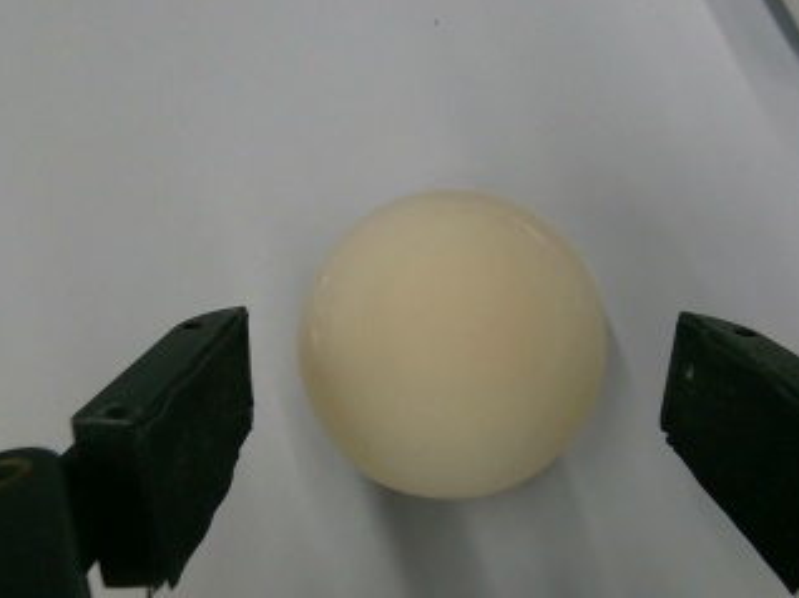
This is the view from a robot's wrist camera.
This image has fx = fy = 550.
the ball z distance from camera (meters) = 0.109
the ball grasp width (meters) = 0.065
